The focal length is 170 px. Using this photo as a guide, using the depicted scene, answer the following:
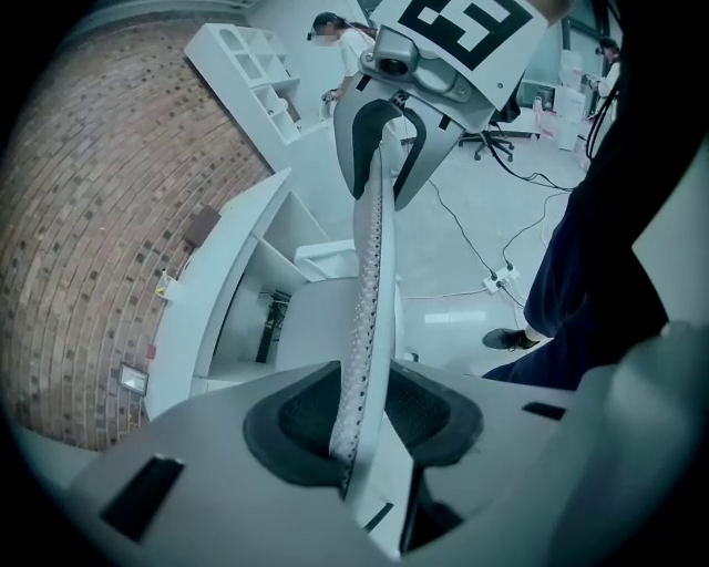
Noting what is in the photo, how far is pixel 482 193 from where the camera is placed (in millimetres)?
1056

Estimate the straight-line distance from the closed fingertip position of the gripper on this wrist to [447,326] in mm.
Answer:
822

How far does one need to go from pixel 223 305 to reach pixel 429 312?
0.90 meters

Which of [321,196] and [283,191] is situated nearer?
[283,191]

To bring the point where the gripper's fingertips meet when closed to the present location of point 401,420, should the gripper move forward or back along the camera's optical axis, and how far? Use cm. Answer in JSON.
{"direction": "back", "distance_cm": 3.0}

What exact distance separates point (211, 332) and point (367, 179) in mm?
548

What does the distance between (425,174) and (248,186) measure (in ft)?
4.56

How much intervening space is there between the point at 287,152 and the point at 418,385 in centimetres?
150.1

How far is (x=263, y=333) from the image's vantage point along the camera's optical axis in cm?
106.6

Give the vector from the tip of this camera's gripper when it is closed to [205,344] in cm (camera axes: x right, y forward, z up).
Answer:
(-43.6, 25.0, -13.0)

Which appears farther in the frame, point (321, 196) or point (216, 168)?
point (321, 196)

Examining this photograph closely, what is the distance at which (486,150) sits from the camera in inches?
50.47

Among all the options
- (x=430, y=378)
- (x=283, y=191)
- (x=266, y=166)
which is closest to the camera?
(x=430, y=378)

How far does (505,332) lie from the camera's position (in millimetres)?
610

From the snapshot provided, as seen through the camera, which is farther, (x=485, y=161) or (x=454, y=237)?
(x=485, y=161)

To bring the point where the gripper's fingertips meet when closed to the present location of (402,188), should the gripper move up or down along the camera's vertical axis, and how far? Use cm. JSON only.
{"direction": "up", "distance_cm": 13.5}

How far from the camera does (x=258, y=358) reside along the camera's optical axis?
1.00 meters

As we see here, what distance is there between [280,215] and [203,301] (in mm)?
609

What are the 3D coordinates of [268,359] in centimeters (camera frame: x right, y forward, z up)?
(-63.1, 105.1, -56.8)

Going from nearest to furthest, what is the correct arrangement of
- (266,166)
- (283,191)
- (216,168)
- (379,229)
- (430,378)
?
(430,378) → (379,229) → (283,191) → (216,168) → (266,166)

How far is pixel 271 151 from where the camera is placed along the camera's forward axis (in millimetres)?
1013

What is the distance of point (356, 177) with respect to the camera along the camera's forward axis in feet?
0.46

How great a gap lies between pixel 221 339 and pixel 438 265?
129.8 cm

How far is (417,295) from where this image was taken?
2.972ft

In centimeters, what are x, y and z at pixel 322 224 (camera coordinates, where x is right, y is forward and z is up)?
(-32.2, 152.6, 53.4)

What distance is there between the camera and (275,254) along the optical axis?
637 millimetres

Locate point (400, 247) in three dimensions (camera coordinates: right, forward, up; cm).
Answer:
(29.2, 109.2, 22.1)
